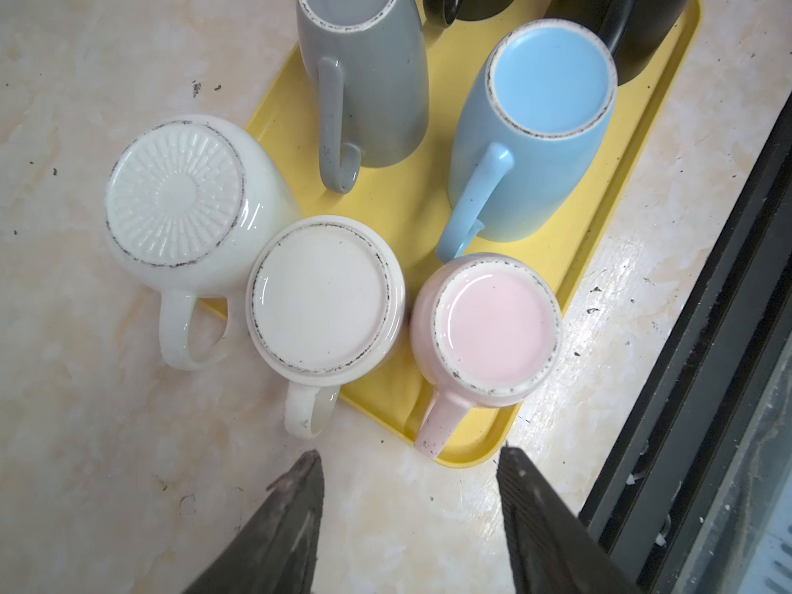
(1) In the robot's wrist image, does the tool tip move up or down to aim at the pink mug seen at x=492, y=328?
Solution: Up
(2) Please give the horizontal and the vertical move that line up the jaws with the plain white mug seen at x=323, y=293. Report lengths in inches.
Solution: 1.6 inches left, 0.4 inches up
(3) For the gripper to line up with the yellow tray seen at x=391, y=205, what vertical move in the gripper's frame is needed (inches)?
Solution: 1.0 inches up
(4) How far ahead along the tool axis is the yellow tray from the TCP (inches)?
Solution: 7.5 inches
